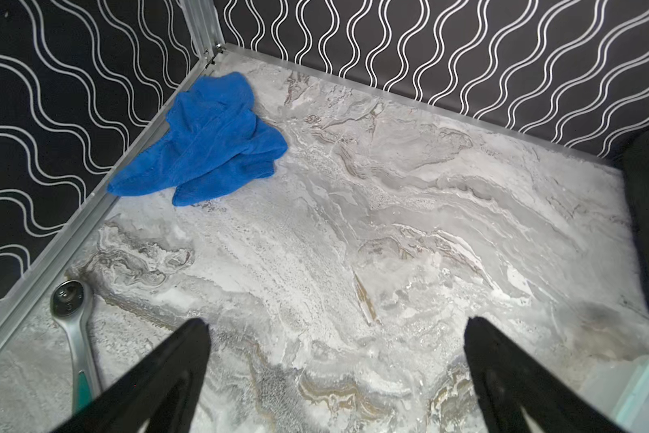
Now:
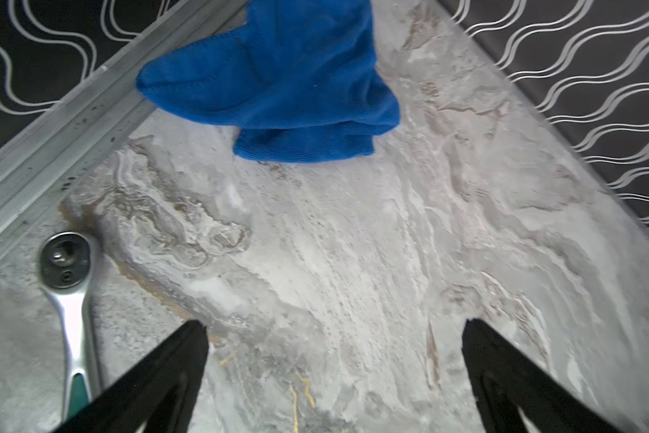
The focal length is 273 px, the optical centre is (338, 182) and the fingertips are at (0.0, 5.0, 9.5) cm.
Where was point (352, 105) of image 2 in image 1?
[235, 144]
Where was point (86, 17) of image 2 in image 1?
[74, 165]
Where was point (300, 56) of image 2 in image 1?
[199, 131]
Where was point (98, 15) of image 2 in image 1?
[82, 161]
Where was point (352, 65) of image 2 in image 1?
[233, 122]
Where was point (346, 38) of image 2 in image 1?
[228, 110]
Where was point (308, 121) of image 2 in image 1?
[212, 165]
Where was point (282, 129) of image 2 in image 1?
[198, 177]
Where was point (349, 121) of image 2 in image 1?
[238, 154]
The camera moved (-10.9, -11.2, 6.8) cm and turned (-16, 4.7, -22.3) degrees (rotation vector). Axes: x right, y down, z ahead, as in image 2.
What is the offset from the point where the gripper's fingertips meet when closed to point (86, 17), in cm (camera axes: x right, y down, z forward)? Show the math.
In image 1: (74, 165)
Lens distortion: small, but non-square pixels can throw off triangulation
Depth by eye ≈ 17.4 cm
Right of the camera ≈ -16.2 cm
Down from the camera ≈ -9.9 cm
From the fingertips = (right, down, depth) - fingertips = (-16.2, -9.9, 17.4) - (0.0, 5.0, 9.5) = (-16.2, -14.9, 7.9) cm
Between the fingers? no
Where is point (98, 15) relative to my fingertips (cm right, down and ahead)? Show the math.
In image 1: (82, 161)
Lens distortion: small, but non-square pixels can throw off triangulation
Depth by eye ≈ 18.1 cm
Right of the camera ≈ -16.0 cm
Down from the camera ≈ -10.4 cm
From the fingertips = (right, down, depth) - fingertips = (-16.0, -10.4, 18.1) - (0.0, 5.0, 9.5) = (-16.0, -15.4, 8.6) cm
Between the fingers? no
